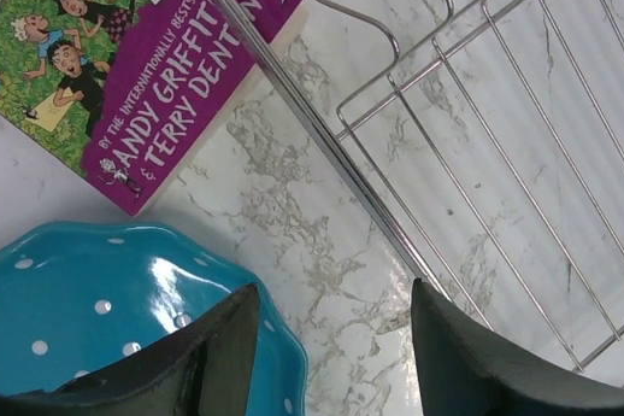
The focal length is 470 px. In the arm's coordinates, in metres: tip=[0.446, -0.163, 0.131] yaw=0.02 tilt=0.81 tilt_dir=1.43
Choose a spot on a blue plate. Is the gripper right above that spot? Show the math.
Blue plate: pixel (72, 298)
Spot straight below the gripper: (302, 252)
Gap right in the image ≈ -0.118 m
Gap up in the image ≈ -0.019 m
Image right, in the arm's axes = (cos(yaw), sin(yaw)) = (cos(0.02), sin(0.02)) = (1.000, 0.020)
Image up, in the arm's axes = (-sin(yaw), cos(yaw)) = (-0.020, 1.000)
Move = gap right × image right + gap up × image up = -0.118 × (1.000, 0.020) + (-0.019) × (-0.020, 1.000) = (-0.118, -0.021) m
Target = tip + move = (0.446, -0.163) + (-0.118, -0.021) = (0.328, -0.184) m
Length of the move = √((-0.118)² + (-0.021)²) = 0.120 m
Lined up (within 0.02 m)? 0.120 ≥ 0.02, so no
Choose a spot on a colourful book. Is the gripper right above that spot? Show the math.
Colourful book: pixel (102, 48)
Spot straight below the gripper: (302, 252)
Gap right in the image ≈ -0.091 m
Gap up in the image ≈ 0.098 m
Image right, in the arm's axes = (cos(yaw), sin(yaw)) = (cos(0.02), sin(0.02)) = (1.000, 0.020)
Image up, in the arm's axes = (-sin(yaw), cos(yaw)) = (-0.020, 1.000)
Move = gap right × image right + gap up × image up = -0.091 × (1.000, 0.020) + 0.098 × (-0.020, 1.000) = (-0.093, 0.096) m
Target = tip + move = (0.446, -0.163) + (-0.093, 0.096) = (0.353, -0.067) m
Length of the move = √((-0.093)² + 0.096²) = 0.134 m
Lined up (within 0.02 m)? 0.134 ≥ 0.02, so no
